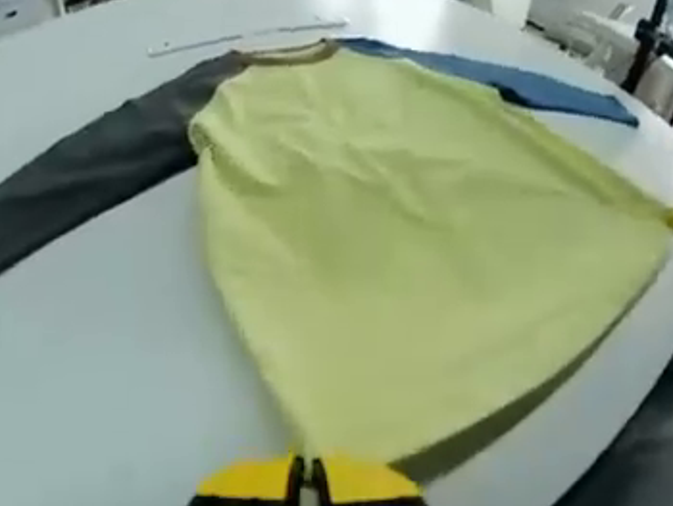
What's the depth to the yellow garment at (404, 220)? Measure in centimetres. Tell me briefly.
24.8 cm from the camera.

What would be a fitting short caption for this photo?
Gripper beside a color-block shirt on a table

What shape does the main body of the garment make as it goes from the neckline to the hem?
It flares out into a rough trapezoid, wider at the hem than at the neckline.

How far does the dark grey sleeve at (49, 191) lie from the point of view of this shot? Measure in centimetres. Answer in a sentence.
It's roughly 24.4 cm from the lens.

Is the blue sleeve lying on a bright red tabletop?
No, the tabletop is white.

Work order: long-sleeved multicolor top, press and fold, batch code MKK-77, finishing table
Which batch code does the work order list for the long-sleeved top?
The work order lists batch code MKK-77.

